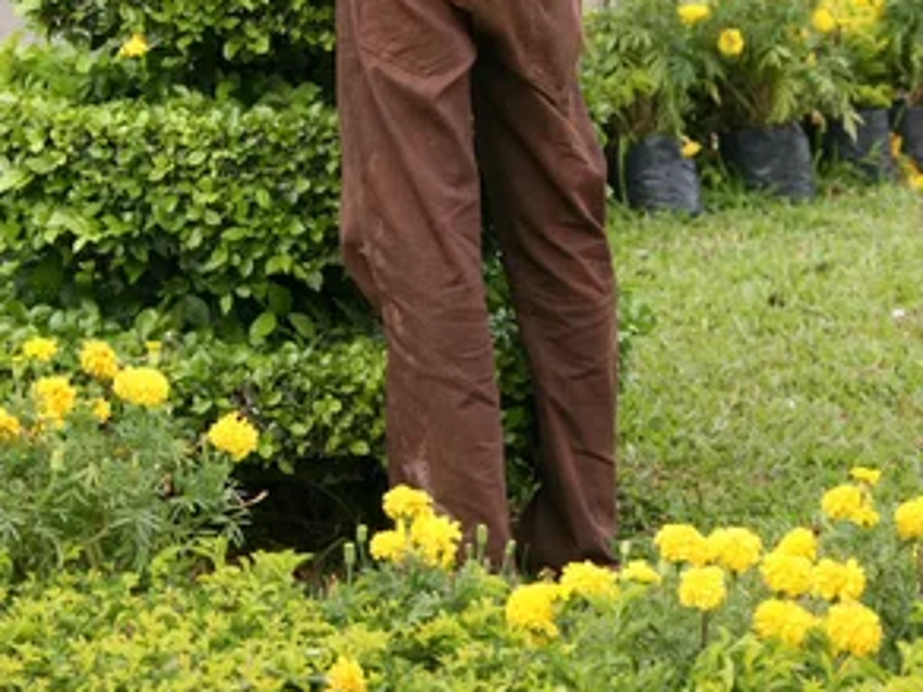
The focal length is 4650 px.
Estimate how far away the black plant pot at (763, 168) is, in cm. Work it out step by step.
Endpoints: (722, 158), (813, 158)
Actual size ≈ 21.5 cm
Apparent size = 813 - 722 = 91 px
Depth = focal length × actual size / apparent size = 4650 × 21.5 / 91 = 1098.6 cm
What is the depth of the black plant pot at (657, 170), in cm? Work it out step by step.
Endpoints: (616, 175), (699, 175)
Actual size ≈ 19.0 cm
Apparent size = 699 - 616 = 83 px
Depth = focal length × actual size / apparent size = 4650 × 19.0 / 83 = 1064.5 cm
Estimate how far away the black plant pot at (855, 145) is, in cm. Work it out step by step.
Endpoints: (864, 109), (864, 181)
Actual size ≈ 17.7 cm
Apparent size = 181 - 109 = 72 px
Depth = focal length × actual size / apparent size = 4650 × 17.7 / 72 = 1143.1 cm
